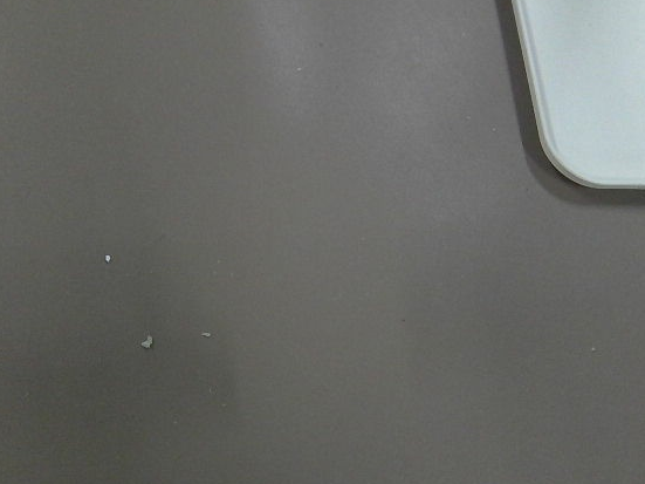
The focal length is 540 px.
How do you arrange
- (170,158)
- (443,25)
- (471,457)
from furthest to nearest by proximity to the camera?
(443,25) → (170,158) → (471,457)

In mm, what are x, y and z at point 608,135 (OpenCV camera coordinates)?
(185, -69, 353)

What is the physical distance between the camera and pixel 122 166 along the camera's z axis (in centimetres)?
29.7

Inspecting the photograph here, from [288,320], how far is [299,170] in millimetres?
87

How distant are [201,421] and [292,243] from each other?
4.01 inches

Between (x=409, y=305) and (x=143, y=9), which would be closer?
(x=409, y=305)

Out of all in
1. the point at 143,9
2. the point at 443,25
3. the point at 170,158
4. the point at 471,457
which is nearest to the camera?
the point at 471,457

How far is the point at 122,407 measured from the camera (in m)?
0.26

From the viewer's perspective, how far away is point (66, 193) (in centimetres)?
28.7

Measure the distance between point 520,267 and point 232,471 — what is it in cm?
19.2

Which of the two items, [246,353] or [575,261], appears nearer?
[246,353]

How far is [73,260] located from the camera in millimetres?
276

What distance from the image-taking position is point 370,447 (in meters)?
0.27

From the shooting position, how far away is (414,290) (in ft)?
0.98

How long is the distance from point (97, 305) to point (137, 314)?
20 mm

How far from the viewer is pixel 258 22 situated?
1.127 feet

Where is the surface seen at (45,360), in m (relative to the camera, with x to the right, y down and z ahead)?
(-0.131, 0.056, 0.258)

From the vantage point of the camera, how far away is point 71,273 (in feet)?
0.90

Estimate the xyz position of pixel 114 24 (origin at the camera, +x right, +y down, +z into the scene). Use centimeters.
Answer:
(-12.3, -12.9, 32.7)

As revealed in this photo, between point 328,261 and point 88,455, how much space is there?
5.84 inches

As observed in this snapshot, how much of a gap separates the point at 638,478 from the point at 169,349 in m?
0.25

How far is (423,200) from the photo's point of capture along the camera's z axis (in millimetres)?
319

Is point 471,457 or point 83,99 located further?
point 83,99
